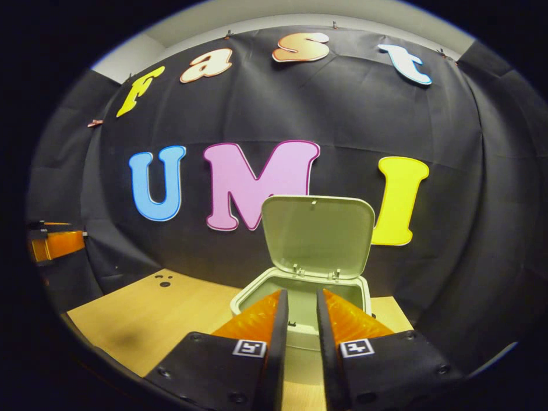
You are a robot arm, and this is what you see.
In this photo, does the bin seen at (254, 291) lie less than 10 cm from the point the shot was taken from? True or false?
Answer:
false
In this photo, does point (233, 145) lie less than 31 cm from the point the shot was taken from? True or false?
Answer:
false
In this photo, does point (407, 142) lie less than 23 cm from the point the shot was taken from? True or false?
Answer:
false
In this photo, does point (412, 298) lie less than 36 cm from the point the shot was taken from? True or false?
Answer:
false
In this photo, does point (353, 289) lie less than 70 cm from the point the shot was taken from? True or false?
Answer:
true
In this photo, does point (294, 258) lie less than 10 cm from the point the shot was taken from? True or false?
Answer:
false
